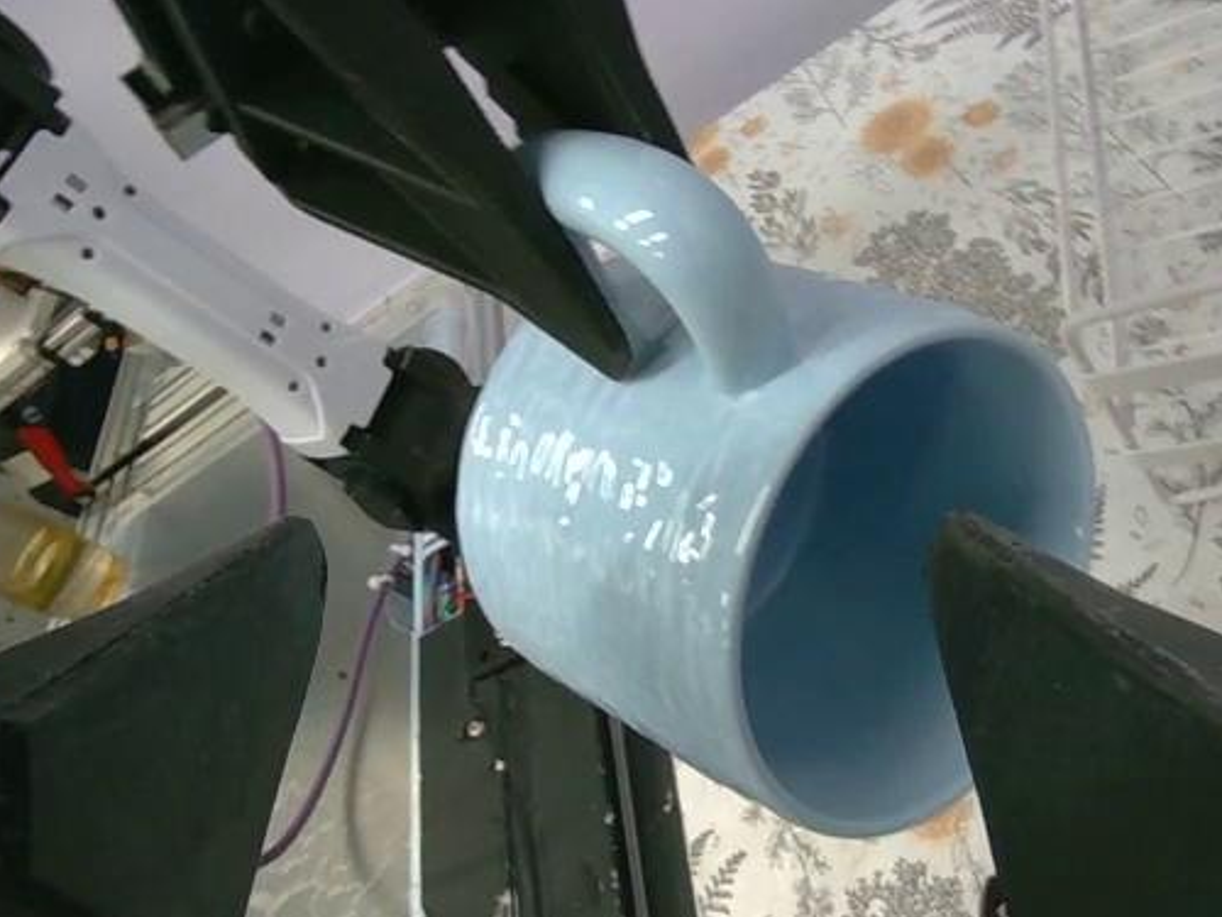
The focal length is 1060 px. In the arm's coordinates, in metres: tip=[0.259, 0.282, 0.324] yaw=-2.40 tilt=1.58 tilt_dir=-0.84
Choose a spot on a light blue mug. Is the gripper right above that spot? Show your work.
Light blue mug: at (702, 502)
Where the gripper would land: (689, 578)
Offset right in the image ≈ 0.006 m
Offset up in the image ≈ 0.009 m
Image right, in the arm's axes = (cos(yaw), sin(yaw)) = (cos(-2.40), sin(-2.40)) = (-0.737, -0.675)
Image up, in the arm's axes = (-sin(yaw), cos(yaw)) = (0.675, -0.737)
Move = offset right × image right + offset up × image up = 0.006 × (-0.737, -0.675) + 0.009 × (0.675, -0.737) = (0.002, -0.011) m
Target = tip + move = (0.259, 0.282) + (0.002, -0.011) = (0.261, 0.271) m
Length of the move = √(0.002² + (-0.011)²) = 0.011 m
Lined up (within 0.02 m)? 0.011 < 0.02, so yes
